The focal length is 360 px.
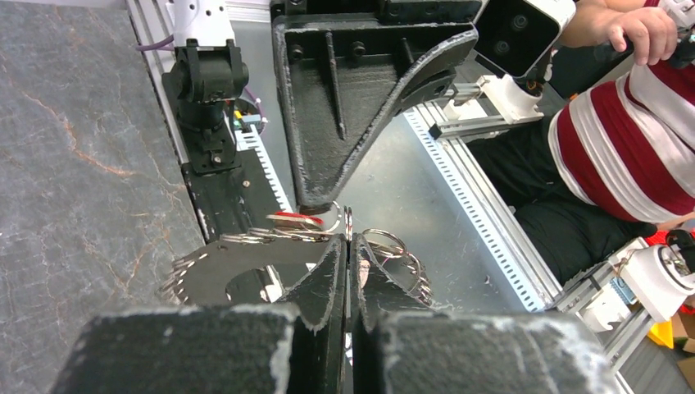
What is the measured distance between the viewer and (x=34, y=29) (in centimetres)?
52.2

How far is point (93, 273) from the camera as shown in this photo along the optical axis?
393 millimetres

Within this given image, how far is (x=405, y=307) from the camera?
7.6 centimetres

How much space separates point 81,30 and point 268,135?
33.1 cm

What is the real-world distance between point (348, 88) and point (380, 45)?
0.027 metres

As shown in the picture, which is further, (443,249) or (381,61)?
(443,249)

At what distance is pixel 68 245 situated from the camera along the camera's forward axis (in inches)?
15.68

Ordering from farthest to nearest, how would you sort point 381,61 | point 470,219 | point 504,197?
point 504,197, point 470,219, point 381,61

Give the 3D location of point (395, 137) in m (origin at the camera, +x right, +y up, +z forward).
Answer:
(0.086, 0.124, 0.725)

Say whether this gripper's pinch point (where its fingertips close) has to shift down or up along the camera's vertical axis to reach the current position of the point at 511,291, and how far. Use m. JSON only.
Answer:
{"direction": "down", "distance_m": 0.149}

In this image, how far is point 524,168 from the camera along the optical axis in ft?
2.990

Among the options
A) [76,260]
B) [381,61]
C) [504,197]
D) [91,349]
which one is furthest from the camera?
[504,197]

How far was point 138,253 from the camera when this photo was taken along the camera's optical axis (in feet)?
1.389

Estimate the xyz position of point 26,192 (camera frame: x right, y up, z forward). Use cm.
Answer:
(-38.1, 0.7, 40.9)

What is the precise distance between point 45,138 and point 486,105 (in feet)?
2.949

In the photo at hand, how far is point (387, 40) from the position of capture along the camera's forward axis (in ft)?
0.559

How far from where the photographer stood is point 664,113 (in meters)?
0.661

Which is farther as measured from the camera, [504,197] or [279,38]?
[504,197]

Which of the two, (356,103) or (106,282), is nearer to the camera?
(356,103)

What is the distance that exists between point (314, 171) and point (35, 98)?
1.746ft

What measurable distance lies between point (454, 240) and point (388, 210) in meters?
0.137

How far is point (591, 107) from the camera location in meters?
0.795

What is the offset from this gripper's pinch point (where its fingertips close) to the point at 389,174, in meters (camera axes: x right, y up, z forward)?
(0.070, 0.063, 0.512)

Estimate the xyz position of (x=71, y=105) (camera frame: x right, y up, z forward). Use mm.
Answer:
(-389, 128, 484)

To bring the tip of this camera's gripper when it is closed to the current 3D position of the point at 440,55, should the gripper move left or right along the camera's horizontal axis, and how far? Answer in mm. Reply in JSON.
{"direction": "right", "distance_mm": 44}

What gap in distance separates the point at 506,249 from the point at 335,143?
2.038 ft

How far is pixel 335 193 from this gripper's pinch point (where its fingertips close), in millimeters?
22
